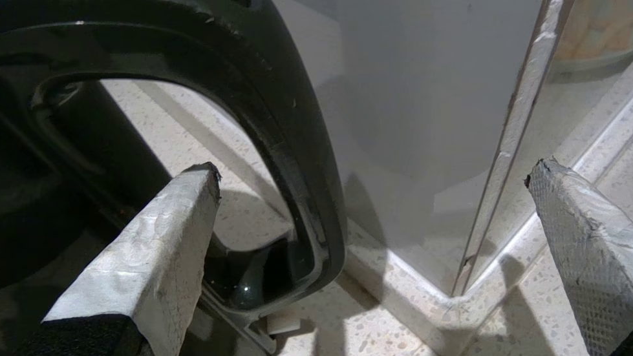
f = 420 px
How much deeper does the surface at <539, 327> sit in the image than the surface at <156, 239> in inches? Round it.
5 inches
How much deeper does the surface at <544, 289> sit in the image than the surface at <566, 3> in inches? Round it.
6 inches
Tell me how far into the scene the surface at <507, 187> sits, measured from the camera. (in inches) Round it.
5 inches
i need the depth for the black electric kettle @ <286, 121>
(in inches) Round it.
4 inches
